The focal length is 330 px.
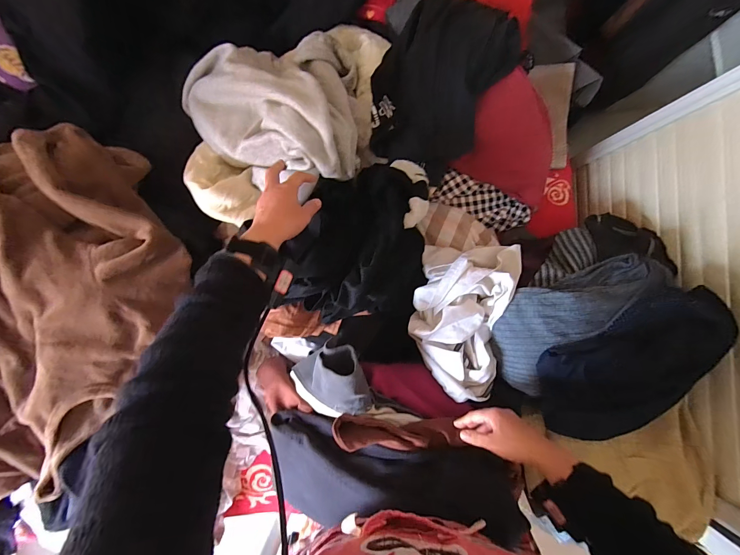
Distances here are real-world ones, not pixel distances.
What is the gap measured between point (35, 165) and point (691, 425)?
4.264 feet

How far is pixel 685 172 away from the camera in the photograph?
62.8 centimetres

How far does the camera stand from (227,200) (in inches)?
23.17

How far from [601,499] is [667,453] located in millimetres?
400

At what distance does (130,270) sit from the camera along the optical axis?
1.871ft

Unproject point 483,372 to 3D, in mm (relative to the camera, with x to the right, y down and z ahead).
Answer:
(215, 179, 620)

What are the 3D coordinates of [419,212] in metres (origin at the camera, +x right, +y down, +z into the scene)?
(0.092, -0.120, 0.608)

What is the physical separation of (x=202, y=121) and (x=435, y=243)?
54.5cm

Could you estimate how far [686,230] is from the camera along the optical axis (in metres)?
0.640

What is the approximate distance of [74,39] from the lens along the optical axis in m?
0.585

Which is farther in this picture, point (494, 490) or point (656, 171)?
point (656, 171)

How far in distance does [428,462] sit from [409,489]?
0.055 metres

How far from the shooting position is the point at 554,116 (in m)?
0.792

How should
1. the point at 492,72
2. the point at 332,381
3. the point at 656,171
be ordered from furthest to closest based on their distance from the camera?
the point at 656,171
the point at 492,72
the point at 332,381

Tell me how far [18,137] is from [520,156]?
94.4 cm

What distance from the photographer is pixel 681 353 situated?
0.533m

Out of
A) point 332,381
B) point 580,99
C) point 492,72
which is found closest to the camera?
point 332,381

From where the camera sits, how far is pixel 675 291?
56.4 cm

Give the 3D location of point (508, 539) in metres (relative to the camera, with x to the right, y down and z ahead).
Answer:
(0.212, 0.401, 0.502)

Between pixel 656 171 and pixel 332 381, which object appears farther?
pixel 656 171

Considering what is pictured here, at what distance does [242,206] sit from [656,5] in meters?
1.011

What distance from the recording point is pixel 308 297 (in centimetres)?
54.6
